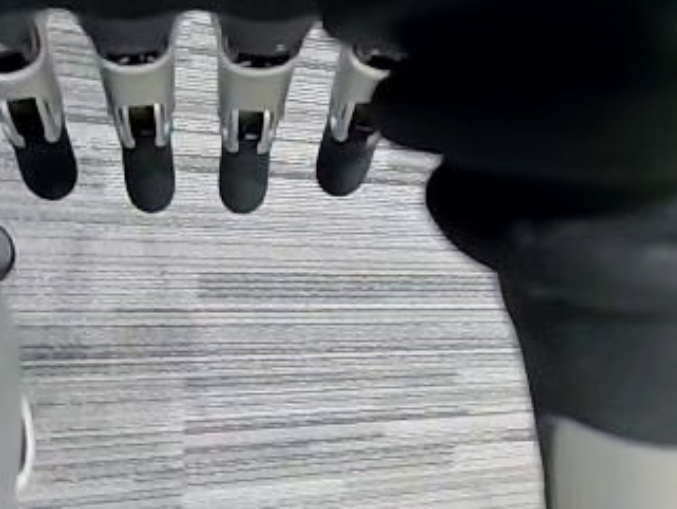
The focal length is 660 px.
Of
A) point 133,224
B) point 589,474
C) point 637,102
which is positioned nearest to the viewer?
point 637,102

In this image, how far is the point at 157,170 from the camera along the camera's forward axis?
0.173 metres

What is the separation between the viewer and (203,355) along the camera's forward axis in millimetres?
626

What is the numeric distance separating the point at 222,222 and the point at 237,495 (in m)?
0.278

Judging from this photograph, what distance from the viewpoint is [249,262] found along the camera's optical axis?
2.116 feet

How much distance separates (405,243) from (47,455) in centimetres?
42.0

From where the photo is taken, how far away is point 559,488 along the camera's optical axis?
84 mm

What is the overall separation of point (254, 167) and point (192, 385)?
1.556 feet

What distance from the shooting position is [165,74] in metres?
0.138

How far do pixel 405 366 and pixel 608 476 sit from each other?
664 mm

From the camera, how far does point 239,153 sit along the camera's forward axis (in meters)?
0.180

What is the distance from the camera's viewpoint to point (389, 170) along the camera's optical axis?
711mm

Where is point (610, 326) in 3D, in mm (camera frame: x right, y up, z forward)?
(26, -7, 68)

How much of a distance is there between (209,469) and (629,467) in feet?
2.006

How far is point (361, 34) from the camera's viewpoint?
0.070 meters

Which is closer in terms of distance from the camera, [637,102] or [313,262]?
[637,102]

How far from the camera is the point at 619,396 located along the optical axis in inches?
2.79

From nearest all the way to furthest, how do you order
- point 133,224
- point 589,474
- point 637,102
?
point 637,102
point 589,474
point 133,224

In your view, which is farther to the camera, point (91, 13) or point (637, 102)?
point (91, 13)

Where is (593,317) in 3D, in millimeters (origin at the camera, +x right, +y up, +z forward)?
(24, -7, 69)

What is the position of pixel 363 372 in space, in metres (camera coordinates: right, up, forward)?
(0.027, -0.127, 0.708)

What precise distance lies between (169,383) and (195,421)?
4.8cm

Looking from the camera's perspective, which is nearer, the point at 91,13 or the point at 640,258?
the point at 640,258
